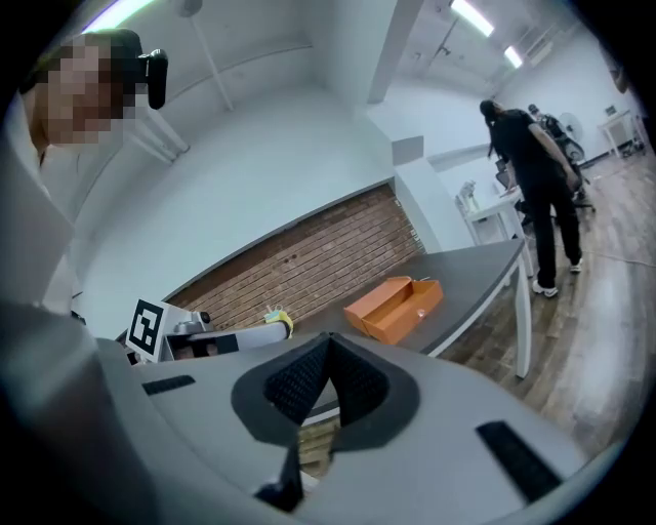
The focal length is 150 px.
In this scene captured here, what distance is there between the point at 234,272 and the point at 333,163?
1224mm

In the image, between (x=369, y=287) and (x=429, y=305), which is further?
(x=369, y=287)

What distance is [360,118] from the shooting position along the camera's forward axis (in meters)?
1.097

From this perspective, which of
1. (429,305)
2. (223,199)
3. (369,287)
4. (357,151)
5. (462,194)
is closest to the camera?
(429,305)

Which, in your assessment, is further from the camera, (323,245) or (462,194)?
(462,194)

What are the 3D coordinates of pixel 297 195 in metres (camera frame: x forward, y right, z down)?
(1.124, -0.245, -0.492)

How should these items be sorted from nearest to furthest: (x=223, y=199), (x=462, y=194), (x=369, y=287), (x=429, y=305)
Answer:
(x=429, y=305), (x=369, y=287), (x=223, y=199), (x=462, y=194)

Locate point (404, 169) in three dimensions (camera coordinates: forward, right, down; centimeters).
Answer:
(115.0, 64.1, -77.3)

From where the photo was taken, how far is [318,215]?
4.122ft

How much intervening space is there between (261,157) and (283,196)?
1.490 feet

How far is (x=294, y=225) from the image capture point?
4.054ft

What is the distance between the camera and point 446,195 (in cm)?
115.8

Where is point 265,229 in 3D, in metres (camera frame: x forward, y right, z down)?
(1.089, -0.472, -0.225)

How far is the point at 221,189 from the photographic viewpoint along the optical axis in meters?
1.087

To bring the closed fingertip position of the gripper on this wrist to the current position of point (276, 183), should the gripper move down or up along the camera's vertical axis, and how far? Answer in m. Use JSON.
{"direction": "up", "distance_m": 0.660}

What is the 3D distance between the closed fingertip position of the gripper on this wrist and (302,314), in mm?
1156

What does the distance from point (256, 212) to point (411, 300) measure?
114.8 centimetres

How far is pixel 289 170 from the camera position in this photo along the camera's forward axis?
3.727 ft

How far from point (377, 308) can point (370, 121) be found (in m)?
1.436

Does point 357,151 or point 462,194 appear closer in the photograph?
point 357,151

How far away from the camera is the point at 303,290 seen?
119.7 centimetres

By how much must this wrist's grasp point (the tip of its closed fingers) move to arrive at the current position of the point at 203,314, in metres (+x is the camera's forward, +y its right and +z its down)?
(0.061, -0.162, 0.020)

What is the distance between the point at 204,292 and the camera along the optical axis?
44.67 inches

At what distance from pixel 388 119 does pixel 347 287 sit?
58.90 inches

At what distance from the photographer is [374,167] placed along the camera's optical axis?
119.2 cm

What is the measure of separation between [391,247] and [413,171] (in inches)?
27.89

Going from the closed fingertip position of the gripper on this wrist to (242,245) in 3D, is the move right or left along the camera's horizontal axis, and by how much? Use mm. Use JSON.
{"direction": "left", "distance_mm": 646}
